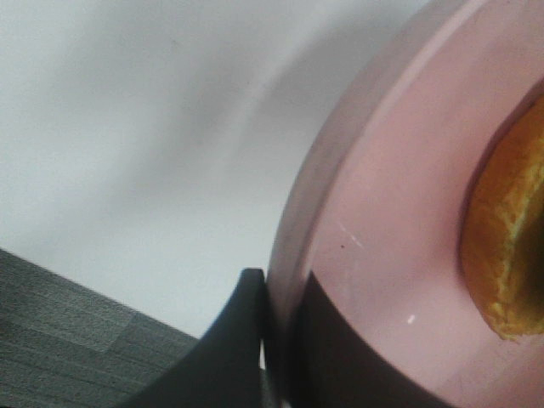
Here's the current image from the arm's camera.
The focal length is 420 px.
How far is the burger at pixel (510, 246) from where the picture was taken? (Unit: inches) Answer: approximately 5.2in
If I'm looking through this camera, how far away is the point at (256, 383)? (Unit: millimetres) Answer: approximately 66mm
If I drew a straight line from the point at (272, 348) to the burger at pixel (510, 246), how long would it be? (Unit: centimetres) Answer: approximately 8.3cm
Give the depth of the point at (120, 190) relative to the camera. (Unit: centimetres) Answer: approximately 19.8cm
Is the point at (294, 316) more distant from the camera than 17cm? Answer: no
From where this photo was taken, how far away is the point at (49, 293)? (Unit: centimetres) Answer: approximately 93.5cm
